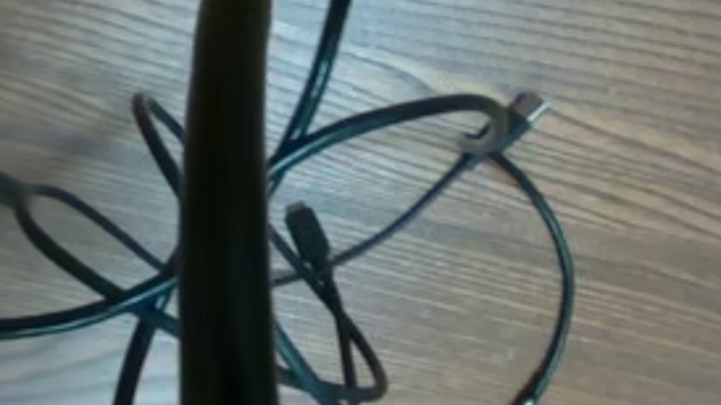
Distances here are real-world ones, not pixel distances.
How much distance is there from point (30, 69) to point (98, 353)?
0.447 feet

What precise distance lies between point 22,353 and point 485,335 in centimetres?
23.2

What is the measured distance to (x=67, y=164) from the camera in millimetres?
379

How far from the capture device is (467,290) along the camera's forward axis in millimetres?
447

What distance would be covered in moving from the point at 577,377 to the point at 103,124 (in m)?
0.28

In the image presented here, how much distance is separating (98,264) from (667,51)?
12.08 inches

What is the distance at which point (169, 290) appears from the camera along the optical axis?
0.40m

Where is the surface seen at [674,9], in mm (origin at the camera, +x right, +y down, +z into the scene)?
(159, -99, 456)

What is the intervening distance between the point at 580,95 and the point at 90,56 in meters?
0.24

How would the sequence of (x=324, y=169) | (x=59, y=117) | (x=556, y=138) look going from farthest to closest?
(x=556, y=138) > (x=324, y=169) > (x=59, y=117)

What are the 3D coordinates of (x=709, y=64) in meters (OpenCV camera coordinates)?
(0.180, -0.072, 0.467)

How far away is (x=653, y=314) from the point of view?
48.1cm

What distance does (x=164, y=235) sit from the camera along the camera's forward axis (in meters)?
0.40

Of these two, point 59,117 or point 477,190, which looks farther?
point 477,190

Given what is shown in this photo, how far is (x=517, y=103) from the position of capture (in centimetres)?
43.9

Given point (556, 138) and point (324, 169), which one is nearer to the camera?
point (324, 169)

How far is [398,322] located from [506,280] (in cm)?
6.1

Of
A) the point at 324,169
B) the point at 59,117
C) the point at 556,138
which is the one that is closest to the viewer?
the point at 59,117

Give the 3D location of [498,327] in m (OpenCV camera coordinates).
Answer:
(0.070, 0.065, 0.455)

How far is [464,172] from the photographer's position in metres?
0.44

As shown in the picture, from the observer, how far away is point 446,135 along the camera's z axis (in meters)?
0.43

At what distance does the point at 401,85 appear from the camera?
1.378 feet
